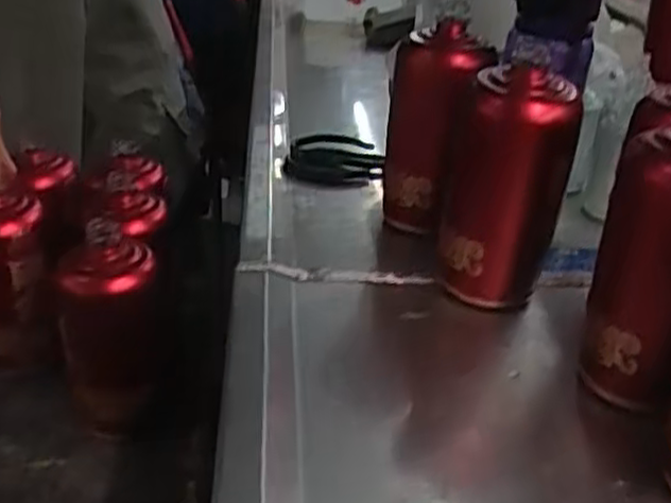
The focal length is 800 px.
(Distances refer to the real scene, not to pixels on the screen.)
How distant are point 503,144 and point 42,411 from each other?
0.452 meters

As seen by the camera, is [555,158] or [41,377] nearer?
[555,158]

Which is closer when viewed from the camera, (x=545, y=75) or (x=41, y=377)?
(x=545, y=75)

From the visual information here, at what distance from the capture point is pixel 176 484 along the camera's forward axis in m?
0.632

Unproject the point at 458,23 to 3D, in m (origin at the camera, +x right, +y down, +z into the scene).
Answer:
(0.099, -0.184, 0.640)

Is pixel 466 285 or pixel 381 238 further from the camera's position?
pixel 381 238

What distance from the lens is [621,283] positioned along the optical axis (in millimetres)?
469

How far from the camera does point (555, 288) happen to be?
620 mm

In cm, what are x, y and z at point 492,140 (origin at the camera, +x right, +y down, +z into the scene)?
(10.7, -7.6, 54.2)

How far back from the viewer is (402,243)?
0.725 metres

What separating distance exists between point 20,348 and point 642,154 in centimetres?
56.2

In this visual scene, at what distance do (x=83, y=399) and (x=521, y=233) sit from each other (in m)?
0.395

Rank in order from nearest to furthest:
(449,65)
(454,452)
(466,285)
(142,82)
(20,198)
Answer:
1. (454,452)
2. (466,285)
3. (449,65)
4. (20,198)
5. (142,82)

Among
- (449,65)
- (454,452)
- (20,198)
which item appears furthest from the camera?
(20,198)

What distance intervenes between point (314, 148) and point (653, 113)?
0.413 metres

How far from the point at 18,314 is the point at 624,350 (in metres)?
0.524

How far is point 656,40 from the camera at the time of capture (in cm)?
118.1

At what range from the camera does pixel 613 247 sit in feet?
1.564

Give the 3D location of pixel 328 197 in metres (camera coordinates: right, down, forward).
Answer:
(-0.006, -0.051, 0.761)

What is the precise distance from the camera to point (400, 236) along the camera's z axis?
71.8 centimetres

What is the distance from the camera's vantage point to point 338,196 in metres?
0.767

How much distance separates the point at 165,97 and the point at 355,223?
0.519 m

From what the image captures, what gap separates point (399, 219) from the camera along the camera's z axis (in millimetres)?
703
